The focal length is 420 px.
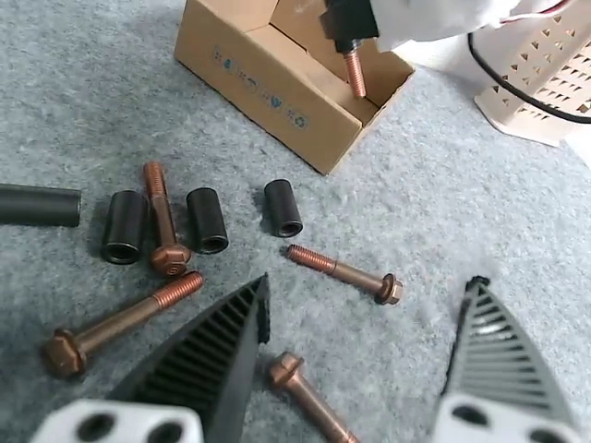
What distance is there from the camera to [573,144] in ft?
2.16

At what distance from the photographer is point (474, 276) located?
32.1 centimetres

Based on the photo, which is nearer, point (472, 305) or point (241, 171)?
point (472, 305)

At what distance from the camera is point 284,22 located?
16.57 inches

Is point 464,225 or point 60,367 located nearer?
point 60,367

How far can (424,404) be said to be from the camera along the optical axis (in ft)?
0.75

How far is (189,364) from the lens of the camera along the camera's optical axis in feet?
0.29

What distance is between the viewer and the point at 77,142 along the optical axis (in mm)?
234

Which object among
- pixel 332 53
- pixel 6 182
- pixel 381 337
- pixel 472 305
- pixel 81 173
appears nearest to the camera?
pixel 472 305

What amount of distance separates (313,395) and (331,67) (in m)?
0.33

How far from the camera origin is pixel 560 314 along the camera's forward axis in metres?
0.34

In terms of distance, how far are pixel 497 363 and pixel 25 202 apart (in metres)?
0.19

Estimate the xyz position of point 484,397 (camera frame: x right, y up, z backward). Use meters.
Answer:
(0.036, -0.034, -0.080)

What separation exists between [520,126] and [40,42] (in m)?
0.54

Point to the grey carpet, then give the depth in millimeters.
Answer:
[479, 185], 423 millimeters

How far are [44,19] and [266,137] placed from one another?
0.17 m

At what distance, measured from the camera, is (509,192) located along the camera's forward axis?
443 millimetres

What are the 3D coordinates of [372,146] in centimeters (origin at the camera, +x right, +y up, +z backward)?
(6.9, 6.8, -37.5)
